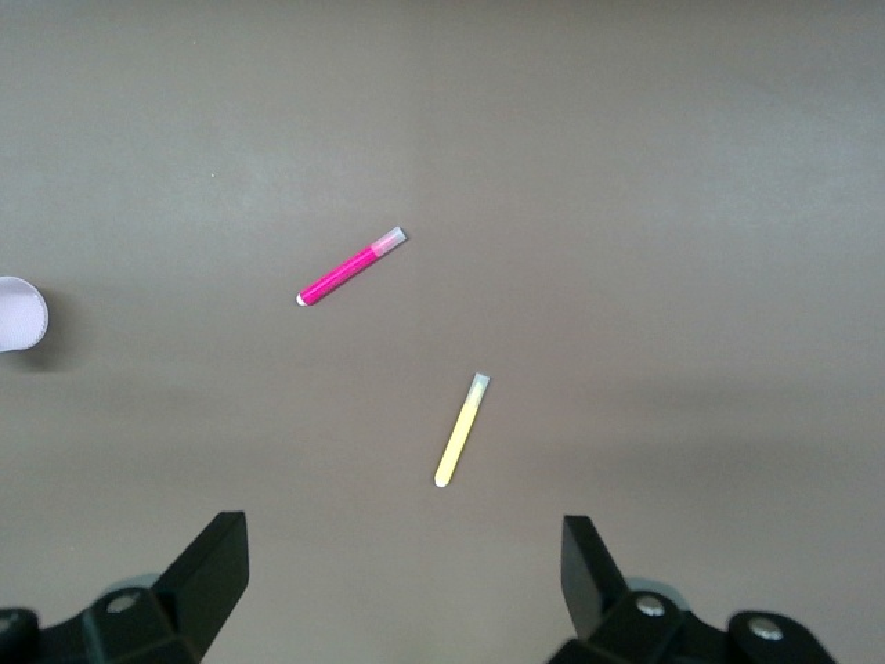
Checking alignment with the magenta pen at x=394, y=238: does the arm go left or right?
Left for the magenta pen at x=394, y=238.
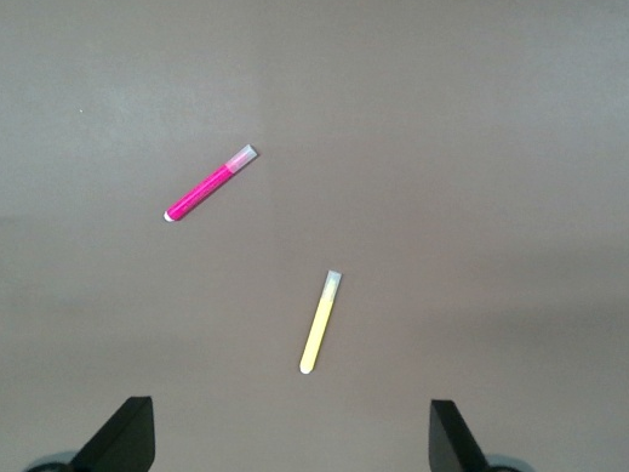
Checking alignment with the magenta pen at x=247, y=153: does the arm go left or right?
Left for the magenta pen at x=247, y=153.
